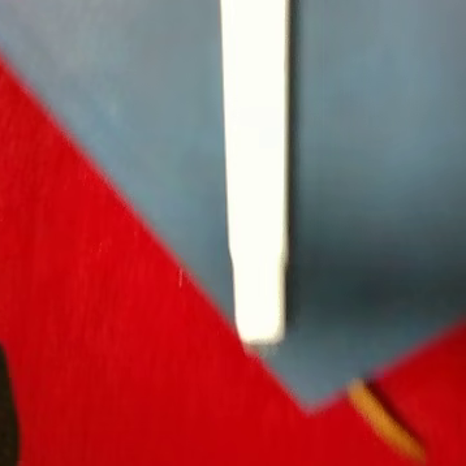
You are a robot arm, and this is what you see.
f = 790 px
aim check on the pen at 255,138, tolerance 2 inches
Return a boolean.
True
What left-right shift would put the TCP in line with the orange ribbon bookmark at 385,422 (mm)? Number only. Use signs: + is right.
24
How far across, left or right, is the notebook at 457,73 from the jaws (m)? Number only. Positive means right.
0.039
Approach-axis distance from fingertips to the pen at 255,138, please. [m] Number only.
0.104
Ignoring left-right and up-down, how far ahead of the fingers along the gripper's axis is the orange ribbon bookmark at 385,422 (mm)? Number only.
115
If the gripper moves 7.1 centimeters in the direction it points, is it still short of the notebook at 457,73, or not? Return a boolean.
True
